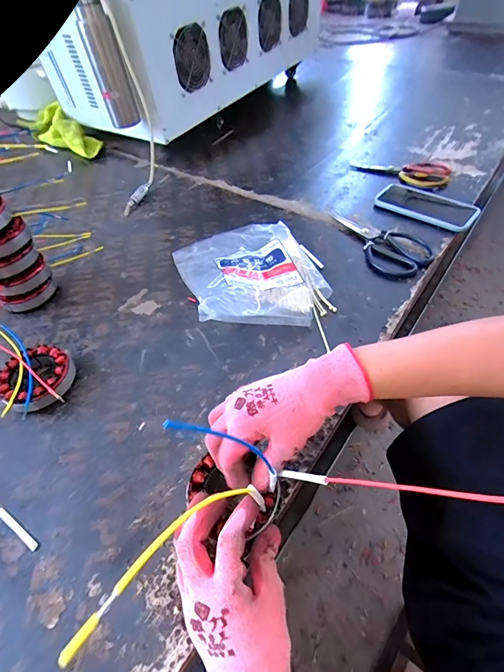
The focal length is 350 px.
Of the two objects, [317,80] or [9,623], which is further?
[317,80]

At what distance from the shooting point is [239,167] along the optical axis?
799mm

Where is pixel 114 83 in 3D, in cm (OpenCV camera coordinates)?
(-27.4, -50.3, 69.4)

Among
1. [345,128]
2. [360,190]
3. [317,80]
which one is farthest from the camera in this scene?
[317,80]

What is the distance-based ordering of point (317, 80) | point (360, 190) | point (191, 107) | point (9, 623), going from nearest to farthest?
point (9, 623)
point (360, 190)
point (191, 107)
point (317, 80)

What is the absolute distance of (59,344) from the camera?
0.503m

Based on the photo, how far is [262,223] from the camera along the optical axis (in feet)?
2.075

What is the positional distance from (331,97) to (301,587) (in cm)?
132.1

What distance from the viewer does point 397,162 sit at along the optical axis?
76.6cm

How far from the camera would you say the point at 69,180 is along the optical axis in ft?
2.694

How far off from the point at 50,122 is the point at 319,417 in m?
1.092

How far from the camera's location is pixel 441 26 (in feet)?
4.283

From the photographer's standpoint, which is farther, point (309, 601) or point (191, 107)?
point (191, 107)

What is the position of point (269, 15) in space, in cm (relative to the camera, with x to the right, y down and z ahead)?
(4.7, -84.1, 91.5)

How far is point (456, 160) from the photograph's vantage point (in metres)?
0.742

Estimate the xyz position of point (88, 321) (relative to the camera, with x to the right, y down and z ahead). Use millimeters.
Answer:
(-248, -23, 529)

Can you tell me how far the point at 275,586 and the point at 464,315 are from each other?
1106 millimetres

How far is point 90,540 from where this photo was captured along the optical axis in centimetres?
33.7

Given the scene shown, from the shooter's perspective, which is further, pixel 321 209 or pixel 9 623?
pixel 321 209

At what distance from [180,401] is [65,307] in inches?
10.89

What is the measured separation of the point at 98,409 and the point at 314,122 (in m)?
0.937

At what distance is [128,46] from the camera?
652mm

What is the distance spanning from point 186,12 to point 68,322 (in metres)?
0.681
